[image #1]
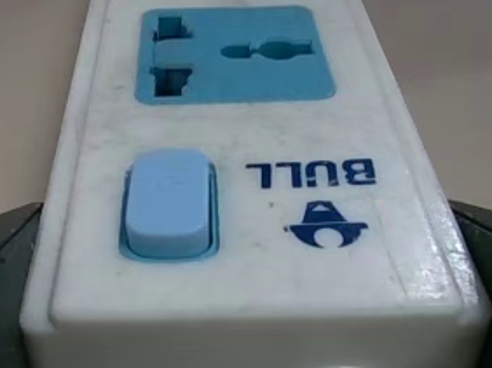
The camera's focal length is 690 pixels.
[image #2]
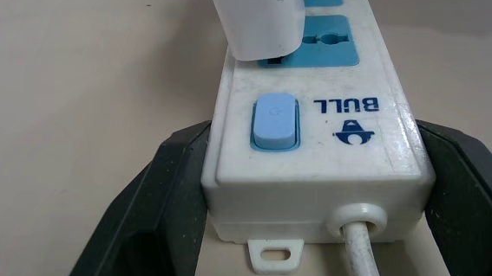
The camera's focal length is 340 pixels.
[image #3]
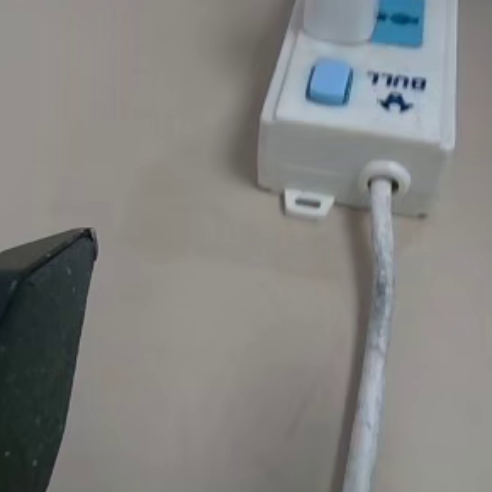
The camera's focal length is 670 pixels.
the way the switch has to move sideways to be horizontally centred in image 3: left.
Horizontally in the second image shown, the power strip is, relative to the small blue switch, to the right.
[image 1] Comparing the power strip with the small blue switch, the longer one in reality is the power strip.
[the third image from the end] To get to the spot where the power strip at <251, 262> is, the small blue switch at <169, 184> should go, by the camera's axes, 1.0 centimeters to the right, 1.0 centimeters down and 0.7 centimeters back.
